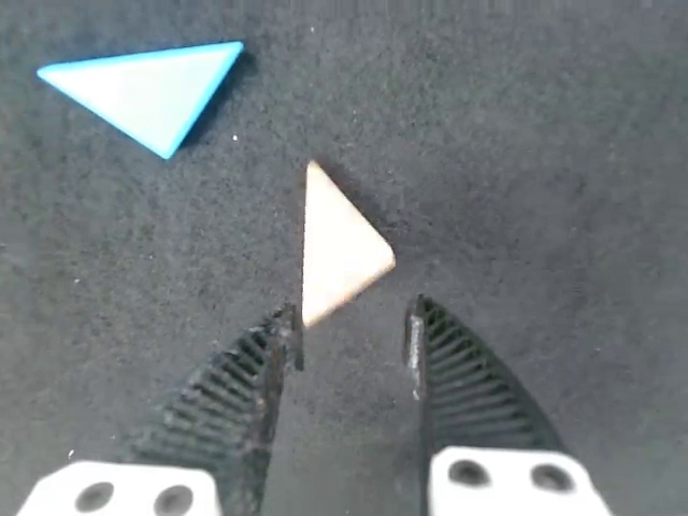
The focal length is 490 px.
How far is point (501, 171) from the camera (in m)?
0.142
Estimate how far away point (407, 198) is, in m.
0.143
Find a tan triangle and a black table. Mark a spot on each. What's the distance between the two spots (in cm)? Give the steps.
Tan triangle: at (339, 247), depth ≈ 14.1 cm
Black table: at (538, 129), depth ≈ 13.8 cm
Difference in the image plane ≈ 6.5 cm
Depth difference = 14.1 - 13.8 = 0.3 cm
Straight-line distance = sqrt(difference in the image plane^2 + depth difference^2) = sqrt(6.5^2 + 0.3^2) = 6.5 cm
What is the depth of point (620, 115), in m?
0.139
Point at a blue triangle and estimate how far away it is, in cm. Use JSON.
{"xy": [145, 87], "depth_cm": 12.1}
